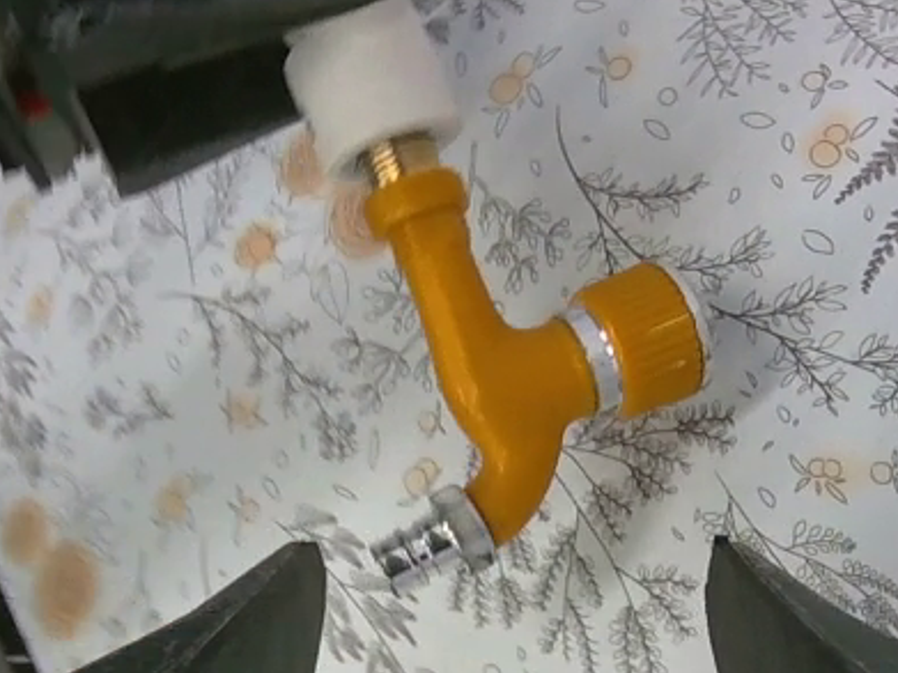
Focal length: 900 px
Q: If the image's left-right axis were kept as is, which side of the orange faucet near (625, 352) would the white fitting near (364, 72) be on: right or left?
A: left
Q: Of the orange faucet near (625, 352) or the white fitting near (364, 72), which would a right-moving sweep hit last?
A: the orange faucet
